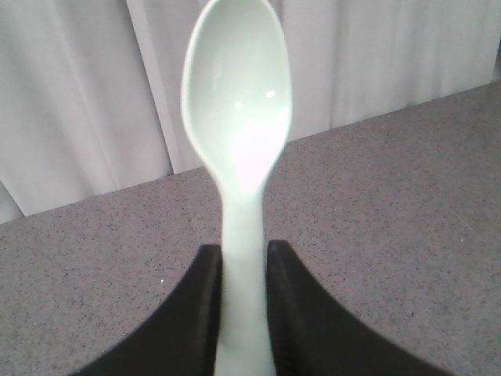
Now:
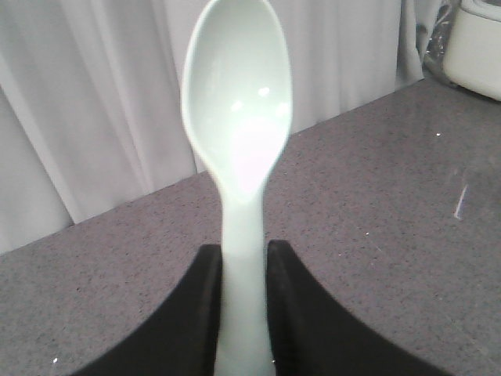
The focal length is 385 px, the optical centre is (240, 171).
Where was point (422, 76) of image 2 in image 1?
out of view
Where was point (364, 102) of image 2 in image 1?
[459, 90]
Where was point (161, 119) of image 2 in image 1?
hidden
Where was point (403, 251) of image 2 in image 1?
[495, 233]
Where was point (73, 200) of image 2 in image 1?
[176, 152]
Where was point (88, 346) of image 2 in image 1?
hidden
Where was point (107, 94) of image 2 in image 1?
hidden
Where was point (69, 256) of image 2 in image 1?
[169, 200]
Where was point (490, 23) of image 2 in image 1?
out of view
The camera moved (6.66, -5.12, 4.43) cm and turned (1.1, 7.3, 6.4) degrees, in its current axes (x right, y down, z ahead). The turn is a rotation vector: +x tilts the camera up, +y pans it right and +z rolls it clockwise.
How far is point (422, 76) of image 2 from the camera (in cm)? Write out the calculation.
In image 1: out of view, so can't triangulate
Depth by eye ≈ 86.2 cm
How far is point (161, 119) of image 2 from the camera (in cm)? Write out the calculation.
In image 1: hidden, so can't triangulate
Depth by eye ≈ 63.4 cm
